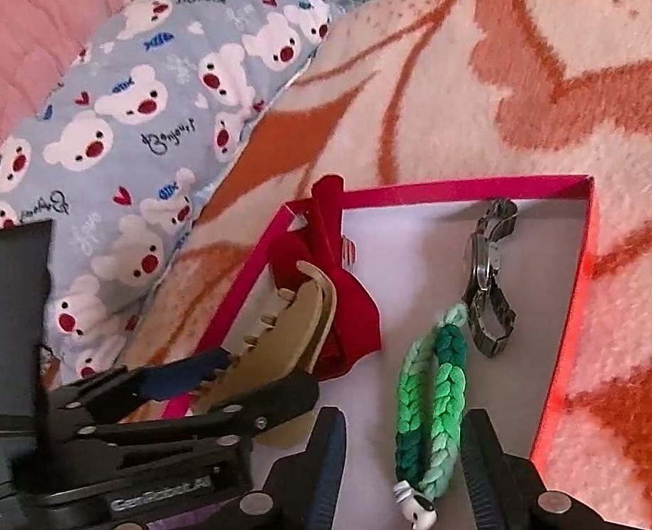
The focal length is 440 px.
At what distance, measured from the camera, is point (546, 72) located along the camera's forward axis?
24.9 centimetres

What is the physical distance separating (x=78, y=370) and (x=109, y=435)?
31.1 cm

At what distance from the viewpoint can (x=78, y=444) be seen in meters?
0.13

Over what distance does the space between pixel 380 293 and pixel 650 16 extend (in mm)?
273

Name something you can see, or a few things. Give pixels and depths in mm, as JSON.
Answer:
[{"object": "green braid", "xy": [430, 410], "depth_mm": 168}]

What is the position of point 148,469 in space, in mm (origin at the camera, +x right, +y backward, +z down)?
(-56, -116, 59)

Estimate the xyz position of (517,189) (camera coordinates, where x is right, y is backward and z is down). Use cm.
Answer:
(9.2, -19.9, -3.8)

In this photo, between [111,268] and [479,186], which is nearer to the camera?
[479,186]

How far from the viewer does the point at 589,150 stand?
0.20 metres

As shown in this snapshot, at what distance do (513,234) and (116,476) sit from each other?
193mm

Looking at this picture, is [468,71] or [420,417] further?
[468,71]

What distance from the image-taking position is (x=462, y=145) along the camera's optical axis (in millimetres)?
267

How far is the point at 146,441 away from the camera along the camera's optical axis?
0.466 feet

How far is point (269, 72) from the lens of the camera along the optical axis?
468mm

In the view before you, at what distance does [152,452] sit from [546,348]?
14.9 cm

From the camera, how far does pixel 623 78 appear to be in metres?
0.21

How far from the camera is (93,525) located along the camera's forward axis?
0.341 ft

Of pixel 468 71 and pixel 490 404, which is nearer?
pixel 490 404
